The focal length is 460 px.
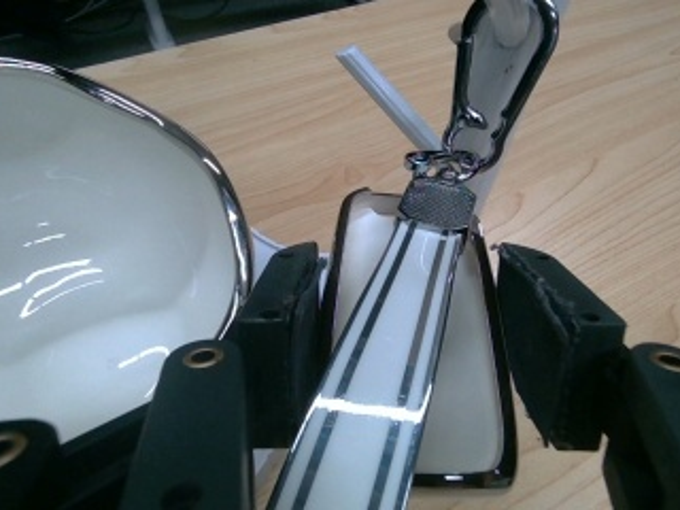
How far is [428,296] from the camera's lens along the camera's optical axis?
0.085m

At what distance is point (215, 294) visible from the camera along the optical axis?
0.180 meters

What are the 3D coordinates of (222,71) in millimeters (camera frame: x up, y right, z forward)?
(129, -83, 328)

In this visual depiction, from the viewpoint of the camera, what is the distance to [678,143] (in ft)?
0.956

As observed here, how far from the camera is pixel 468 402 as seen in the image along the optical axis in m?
0.086

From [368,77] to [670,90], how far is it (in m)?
0.304

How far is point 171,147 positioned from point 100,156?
0.030 metres

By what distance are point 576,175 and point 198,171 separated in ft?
0.740

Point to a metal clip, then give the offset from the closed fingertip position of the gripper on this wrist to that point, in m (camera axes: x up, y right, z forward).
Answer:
(496, 81), offset (0.051, 0.024, 0.002)

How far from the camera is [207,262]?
7.23 inches

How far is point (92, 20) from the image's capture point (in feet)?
5.521

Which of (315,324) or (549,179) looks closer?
(315,324)

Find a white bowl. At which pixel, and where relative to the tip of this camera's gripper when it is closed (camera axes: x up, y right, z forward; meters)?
(41, 245), offset (0.011, -0.126, 0.063)

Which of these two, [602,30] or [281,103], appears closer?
[281,103]

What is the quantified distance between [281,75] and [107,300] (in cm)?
20.7

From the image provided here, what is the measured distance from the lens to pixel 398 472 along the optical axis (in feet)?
0.199

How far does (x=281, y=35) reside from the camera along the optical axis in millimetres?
359

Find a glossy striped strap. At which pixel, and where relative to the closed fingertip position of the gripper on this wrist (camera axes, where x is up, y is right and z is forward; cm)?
(381,351), offset (-0.8, -0.9, -3.7)

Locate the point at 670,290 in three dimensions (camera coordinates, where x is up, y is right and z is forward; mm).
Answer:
(-18, 168, 225)

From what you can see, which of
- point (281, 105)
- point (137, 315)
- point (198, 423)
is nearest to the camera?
point (198, 423)
